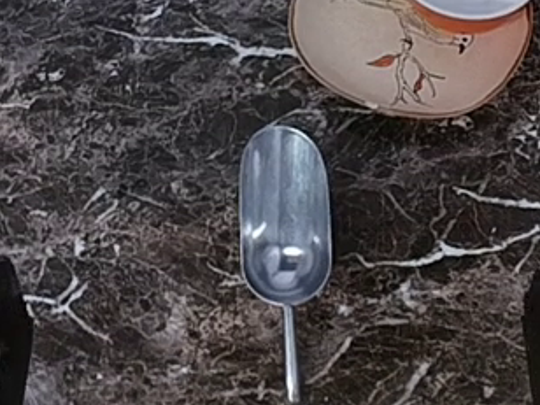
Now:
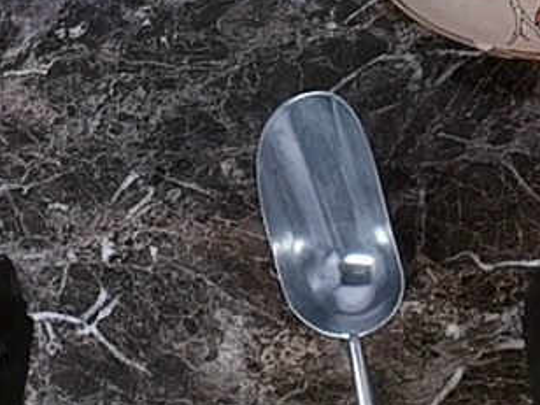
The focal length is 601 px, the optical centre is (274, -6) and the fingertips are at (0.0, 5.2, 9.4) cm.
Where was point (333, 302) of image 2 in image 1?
[270, 282]
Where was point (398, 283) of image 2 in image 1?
[324, 269]
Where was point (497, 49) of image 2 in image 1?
[382, 108]
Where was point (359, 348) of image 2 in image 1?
[291, 314]
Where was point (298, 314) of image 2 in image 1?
[249, 287]
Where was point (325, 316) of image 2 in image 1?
[268, 290]
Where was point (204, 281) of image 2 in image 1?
[156, 271]
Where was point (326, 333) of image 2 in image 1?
[269, 302]
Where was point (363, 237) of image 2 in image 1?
[301, 234]
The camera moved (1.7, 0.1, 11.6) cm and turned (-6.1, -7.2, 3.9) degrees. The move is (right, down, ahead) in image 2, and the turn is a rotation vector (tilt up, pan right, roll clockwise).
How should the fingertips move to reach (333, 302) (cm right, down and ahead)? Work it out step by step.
Same point in image 1: (270, 282)
Lens distortion: noticeable, but triangulation still works here
With the camera's turn undone = (270, 282) rotated by (6.1, 7.2, -3.9) degrees = (361, 206)
Shift in y = 206 - 302 = -96 px
Pixels from centre = 206 - (-6) = 212 px
Depth = (focal length * move down - pixels from centre * move ahead) / shift = (601 * 0.1 - 212 * 11.6) / (-96) = (60.1 - 2459.2) / (-96) = -2399.1 / (-96) = 25.0 cm
Right of the camera ~ 2.7 cm
Down from the camera ~ 14.1 cm
Offset = (right, down, depth) - fingertips = (2.7, 14.1, 25.0) - (0.0, 5.2, 9.4) = (2.7, 8.9, 15.6) cm
Is that point where the fingertips would close? no
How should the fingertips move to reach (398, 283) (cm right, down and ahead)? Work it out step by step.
Same point in image 1: (324, 269)
Lens distortion: noticeable, but triangulation still works here
With the camera's turn undone = (324, 269) rotated by (6.1, 7.2, -3.9) degrees = (414, 193)
Shift in y = 193 - 283 = -90 px
Pixels from centre = 193 - (-6) = 199 px
Depth = (focal length * move down - pixels from centre * move ahead) / shift = (601 * 0.1 - 199 * 11.6) / (-90) = (60.1 - 2308.4) / (-90) = -2248.3 / (-90) = 25.0 cm
Right of the camera ~ 5.7 cm
Down from the camera ~ 13.2 cm
Offset = (right, down, depth) - fingertips = (5.7, 13.2, 25.0) - (0.0, 5.2, 9.4) = (5.7, 8.0, 15.6) cm
Is that point where the fingertips would close? no
